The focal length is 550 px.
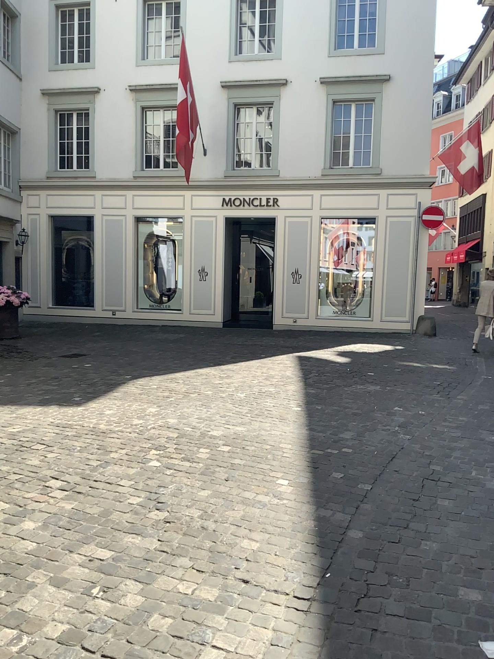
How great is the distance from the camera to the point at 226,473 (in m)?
3.79

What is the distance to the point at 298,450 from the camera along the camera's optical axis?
170 inches

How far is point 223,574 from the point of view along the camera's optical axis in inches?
102

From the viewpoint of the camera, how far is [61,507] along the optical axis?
3.19 m

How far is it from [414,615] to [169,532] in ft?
4.24

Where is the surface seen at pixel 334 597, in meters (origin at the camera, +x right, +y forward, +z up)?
(0.38, 2.44, -1.20)

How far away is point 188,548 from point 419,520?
1.37m

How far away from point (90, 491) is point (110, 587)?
104cm

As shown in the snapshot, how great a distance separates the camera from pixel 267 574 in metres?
2.60

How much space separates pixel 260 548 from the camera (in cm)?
283

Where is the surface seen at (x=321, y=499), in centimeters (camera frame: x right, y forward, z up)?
(46, 345, -108)

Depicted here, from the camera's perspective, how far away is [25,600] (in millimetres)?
2344

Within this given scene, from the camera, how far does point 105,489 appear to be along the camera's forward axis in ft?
11.4

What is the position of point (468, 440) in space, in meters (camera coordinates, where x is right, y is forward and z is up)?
(1.90, 4.73, -0.97)

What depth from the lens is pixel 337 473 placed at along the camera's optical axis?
388 centimetres
